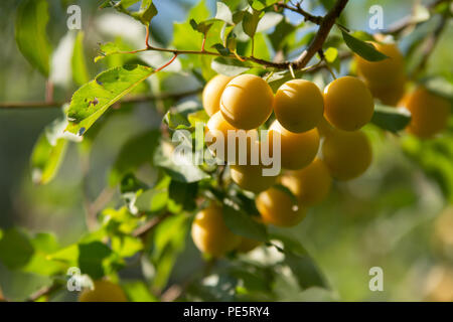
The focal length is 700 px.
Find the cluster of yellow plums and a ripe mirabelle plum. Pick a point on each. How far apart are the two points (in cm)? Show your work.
Cluster of yellow plums: at (305, 137), depth ≈ 33.5 cm
Ripe mirabelle plum: at (247, 102), depth ≈ 31.3 cm
Difference across the image ≈ 3.2 cm
Depth difference = 33.5 − 31.3 = 2.2 cm
Distance = √(difference across the image² + depth difference²) = √(3.2² + 2.2²) = 3.9 cm
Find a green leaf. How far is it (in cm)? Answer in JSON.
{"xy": [103, 95], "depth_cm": 34.0}
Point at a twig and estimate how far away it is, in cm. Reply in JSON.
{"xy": [431, 44], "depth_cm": 47.3}
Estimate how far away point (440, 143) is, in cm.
51.3
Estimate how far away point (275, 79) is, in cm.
33.5
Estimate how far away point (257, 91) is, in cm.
31.8
